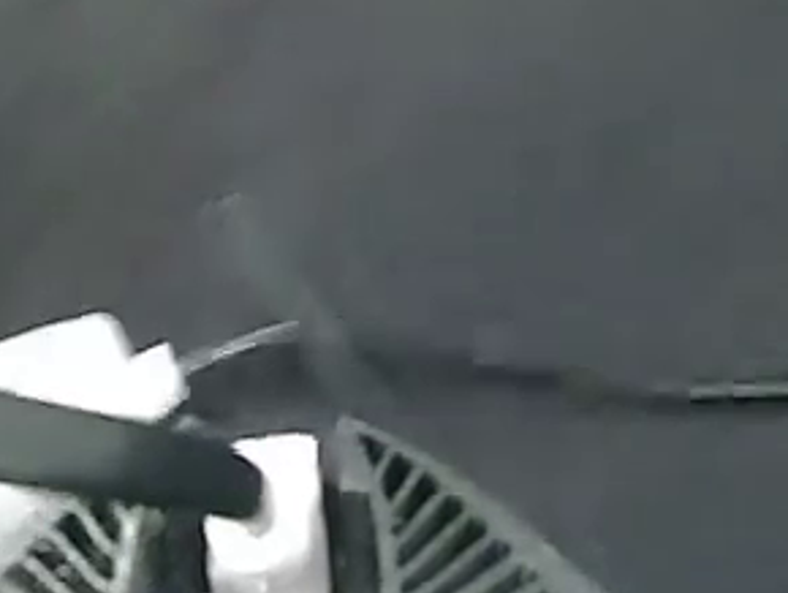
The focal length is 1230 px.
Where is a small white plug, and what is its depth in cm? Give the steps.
Pixel: (275, 583)
Edge pixels: (204, 571), (328, 553)
Span in the image = √((328 − 204)² + (571 − 553)²) = 125 px
Real span ≈ 1.2 cm
Depth = focal length × real span ÷ span in the image = 1230 × 1.2 ÷ 125 = 11.8 cm
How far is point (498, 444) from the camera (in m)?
0.234
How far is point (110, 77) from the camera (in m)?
0.273
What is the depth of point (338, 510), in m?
0.122
